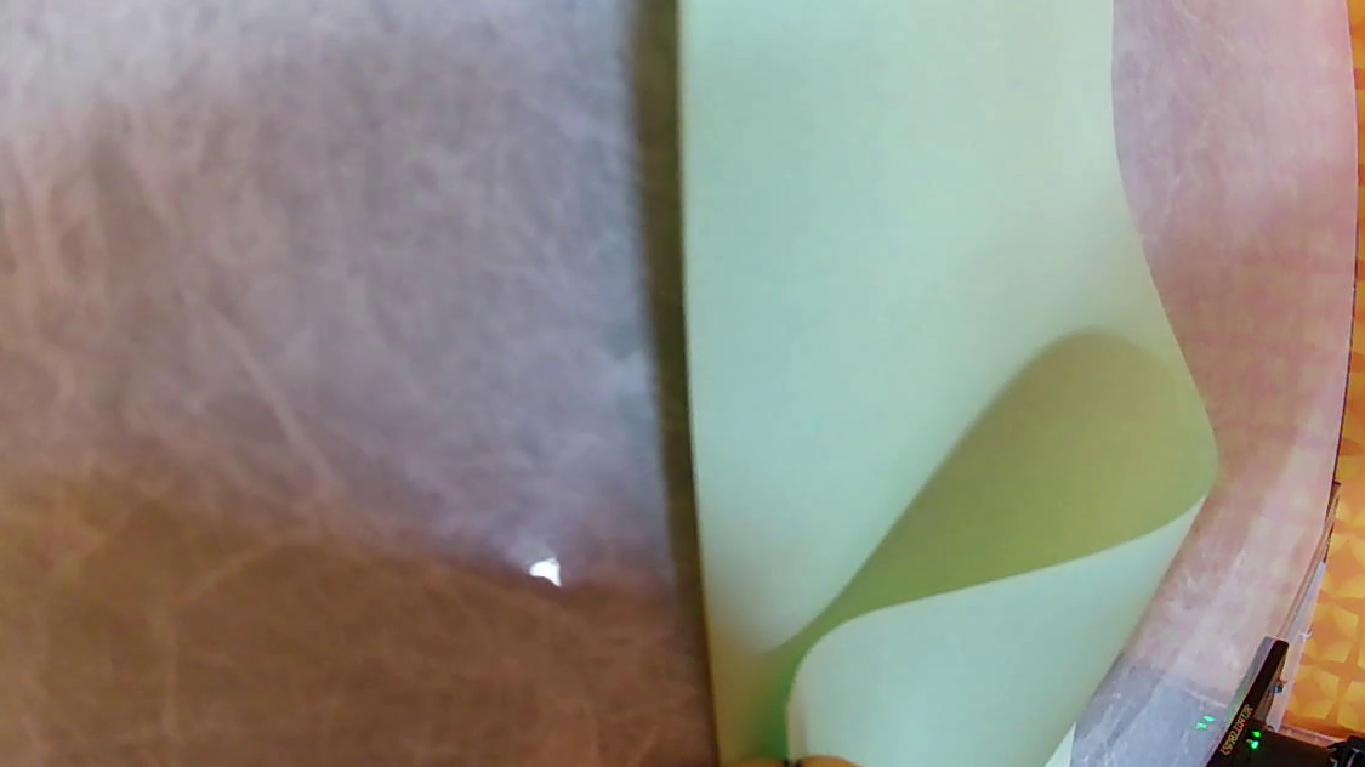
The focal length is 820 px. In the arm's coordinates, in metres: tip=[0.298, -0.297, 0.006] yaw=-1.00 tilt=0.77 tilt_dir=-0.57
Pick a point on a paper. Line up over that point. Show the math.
Paper: at (893, 148)
Where the gripper would land: (720, 747)
Offset right in the image ≈ 0.019 m
Offset up in the image ≈ 0.071 m
Image right, in the arm's axes = (cos(yaw), sin(yaw)) = (cos(-1.00), sin(-1.00)) = (0.540, -0.841)
Image up, in the arm's axes = (-sin(yaw), cos(yaw)) = (0.841, 0.540)
Move = offset right × image right + offset up × image up = 0.019 × (0.540, -0.841) + 0.071 × (0.841, 0.540) = (0.070, 0.022) m
Target = tip + move = (0.298, -0.297) + (0.070, 0.022) = (0.368, -0.275) m
Distance to move = √(0.070² + 0.022²) = 0.073 m
Lined up before the move (within 0.02 m)? 0.073 ≥ 0.02, so no
